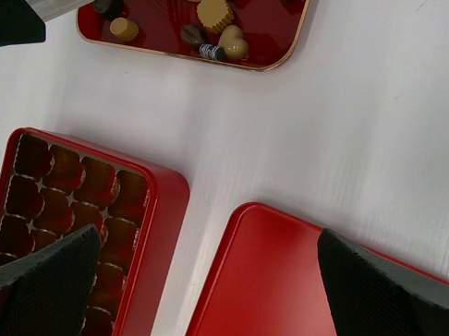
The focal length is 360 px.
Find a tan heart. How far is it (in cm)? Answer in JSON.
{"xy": [232, 42], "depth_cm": 30.5}
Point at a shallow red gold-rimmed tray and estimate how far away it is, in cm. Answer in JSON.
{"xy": [271, 23], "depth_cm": 30.2}
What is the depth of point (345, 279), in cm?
11.9
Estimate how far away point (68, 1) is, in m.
0.264
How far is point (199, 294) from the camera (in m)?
0.330
